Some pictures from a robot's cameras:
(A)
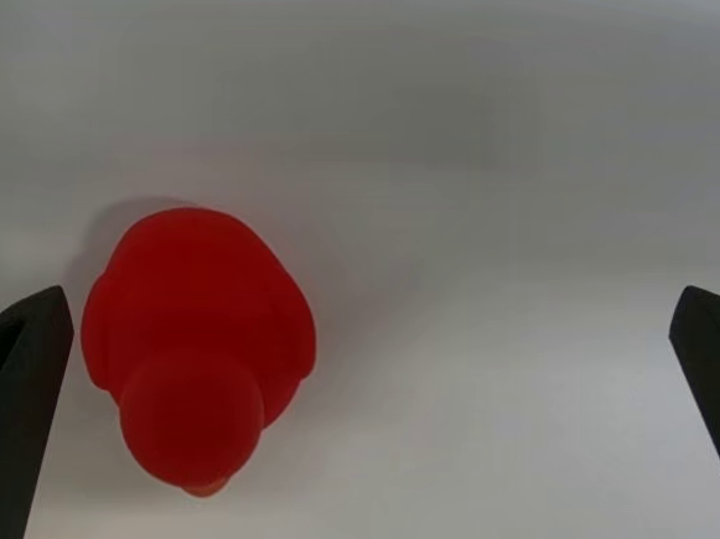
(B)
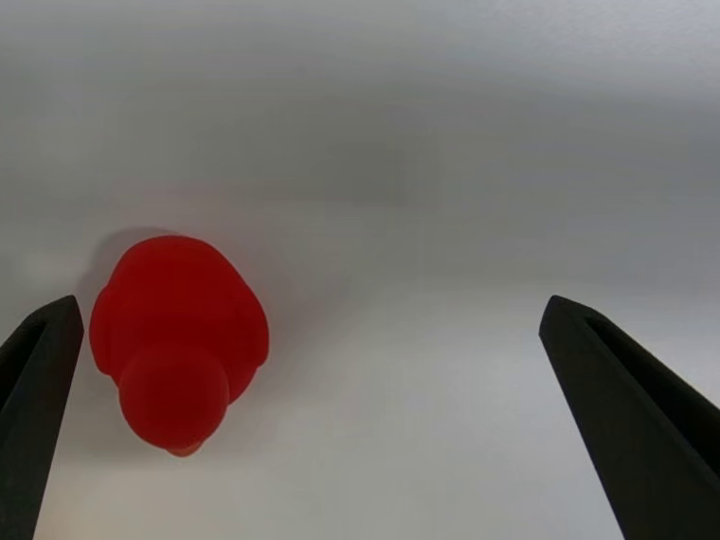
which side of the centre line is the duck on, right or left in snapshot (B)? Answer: left
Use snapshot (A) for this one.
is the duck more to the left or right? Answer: left
